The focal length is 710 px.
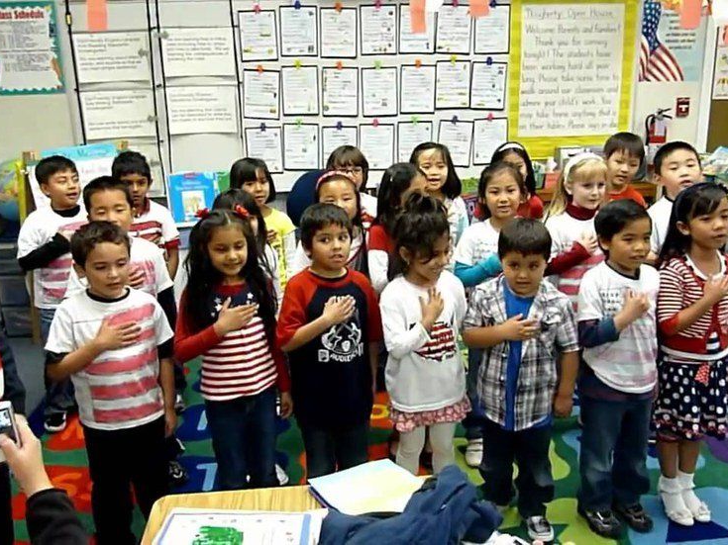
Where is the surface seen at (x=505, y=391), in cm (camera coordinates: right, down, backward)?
(41, 35, -207)

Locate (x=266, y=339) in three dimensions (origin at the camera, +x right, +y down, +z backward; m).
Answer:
(-0.28, 0.20, -2.08)

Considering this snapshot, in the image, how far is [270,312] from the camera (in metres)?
2.08

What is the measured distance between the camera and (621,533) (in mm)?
2232

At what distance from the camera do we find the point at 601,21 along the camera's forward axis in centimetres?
418

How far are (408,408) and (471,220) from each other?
4.43ft

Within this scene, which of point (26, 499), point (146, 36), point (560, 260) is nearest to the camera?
point (26, 499)

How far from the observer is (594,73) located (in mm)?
4253

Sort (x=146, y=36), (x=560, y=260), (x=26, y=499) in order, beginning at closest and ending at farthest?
(x=26, y=499)
(x=560, y=260)
(x=146, y=36)

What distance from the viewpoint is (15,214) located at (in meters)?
4.00

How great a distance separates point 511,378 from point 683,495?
79 centimetres

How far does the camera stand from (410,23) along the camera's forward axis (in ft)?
13.3

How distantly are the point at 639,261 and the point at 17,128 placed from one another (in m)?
3.54

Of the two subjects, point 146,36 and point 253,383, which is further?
point 146,36

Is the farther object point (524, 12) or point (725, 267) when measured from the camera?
point (524, 12)

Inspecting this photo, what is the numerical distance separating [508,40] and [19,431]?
3644mm

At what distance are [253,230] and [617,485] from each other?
4.64 ft

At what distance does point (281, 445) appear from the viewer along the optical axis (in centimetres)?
292

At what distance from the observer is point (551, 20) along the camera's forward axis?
4.15 metres

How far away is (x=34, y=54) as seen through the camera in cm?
398

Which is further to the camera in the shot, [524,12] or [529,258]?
[524,12]

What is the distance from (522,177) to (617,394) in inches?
36.2

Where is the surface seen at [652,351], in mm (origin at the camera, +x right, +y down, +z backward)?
(848, 233, -2095)
